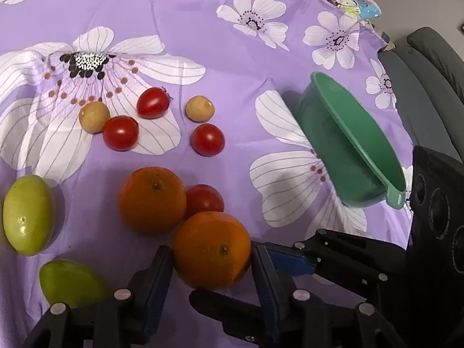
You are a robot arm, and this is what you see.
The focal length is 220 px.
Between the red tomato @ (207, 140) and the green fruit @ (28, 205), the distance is 0.141 meters.
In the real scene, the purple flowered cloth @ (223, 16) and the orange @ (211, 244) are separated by 0.557 meters, point to point.
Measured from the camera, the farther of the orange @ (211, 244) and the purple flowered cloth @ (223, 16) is the purple flowered cloth.
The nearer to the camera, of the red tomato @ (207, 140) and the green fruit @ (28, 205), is the green fruit.
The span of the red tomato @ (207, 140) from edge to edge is 0.027 meters.
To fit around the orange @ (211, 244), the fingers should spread 0.040 meters.
